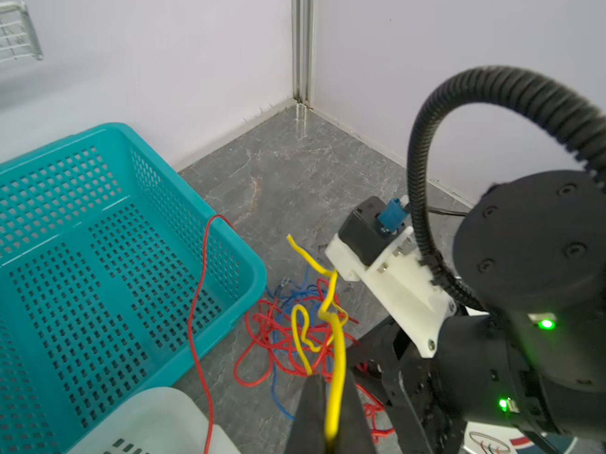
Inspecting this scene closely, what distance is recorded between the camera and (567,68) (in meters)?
0.373

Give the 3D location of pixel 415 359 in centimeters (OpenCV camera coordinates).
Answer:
(6.6, 7.1, 17.7)

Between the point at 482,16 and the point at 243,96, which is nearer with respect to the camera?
the point at 482,16

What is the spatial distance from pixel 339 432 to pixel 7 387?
15.74 inches

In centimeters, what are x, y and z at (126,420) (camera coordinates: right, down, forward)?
(-13.2, 13.6, 24.7)

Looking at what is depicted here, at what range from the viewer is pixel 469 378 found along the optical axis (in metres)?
0.163

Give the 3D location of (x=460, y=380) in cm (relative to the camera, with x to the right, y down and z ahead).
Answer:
(8.7, 7.9, 16.7)

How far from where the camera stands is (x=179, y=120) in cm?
55.6

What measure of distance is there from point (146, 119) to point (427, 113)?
516mm

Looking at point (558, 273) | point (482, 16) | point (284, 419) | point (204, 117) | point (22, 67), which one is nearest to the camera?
point (558, 273)

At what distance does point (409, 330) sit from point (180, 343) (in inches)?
12.13

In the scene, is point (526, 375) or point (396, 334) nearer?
point (526, 375)

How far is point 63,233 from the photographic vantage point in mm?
471

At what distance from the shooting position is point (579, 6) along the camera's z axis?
338 millimetres

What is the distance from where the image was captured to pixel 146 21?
1.437 feet

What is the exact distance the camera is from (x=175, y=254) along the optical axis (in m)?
0.456

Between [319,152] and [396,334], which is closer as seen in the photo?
[396,334]

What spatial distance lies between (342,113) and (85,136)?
1.556 ft

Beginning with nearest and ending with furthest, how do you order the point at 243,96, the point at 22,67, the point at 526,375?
1. the point at 526,375
2. the point at 22,67
3. the point at 243,96

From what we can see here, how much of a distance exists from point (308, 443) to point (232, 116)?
64.0cm

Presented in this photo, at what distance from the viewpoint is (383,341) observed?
200 millimetres

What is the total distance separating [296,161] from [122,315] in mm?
351

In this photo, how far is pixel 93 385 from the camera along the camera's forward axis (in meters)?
0.361
